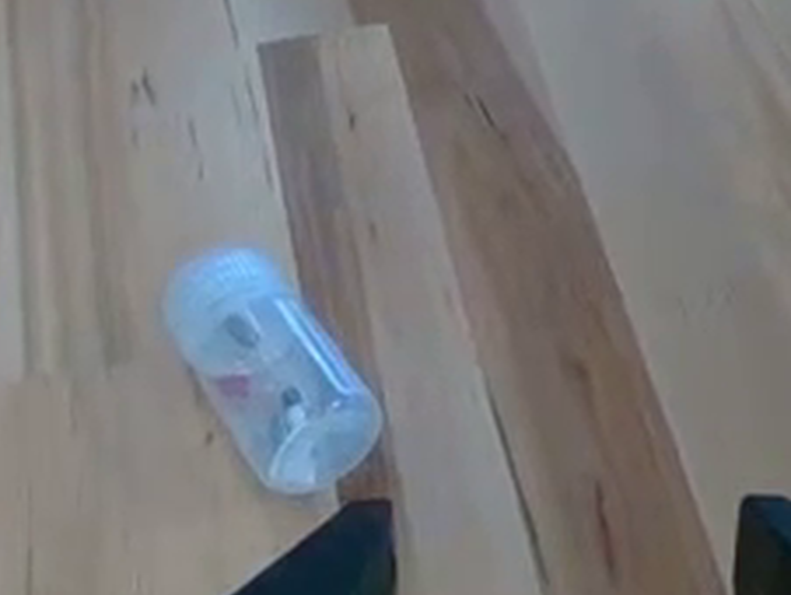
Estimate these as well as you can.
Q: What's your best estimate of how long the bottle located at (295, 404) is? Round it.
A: The overall length of the bottle located at (295, 404) works out to 7 cm.
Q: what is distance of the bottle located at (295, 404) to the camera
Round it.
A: From the viewpoint of this photo, the bottle located at (295, 404) is 28 cm away.
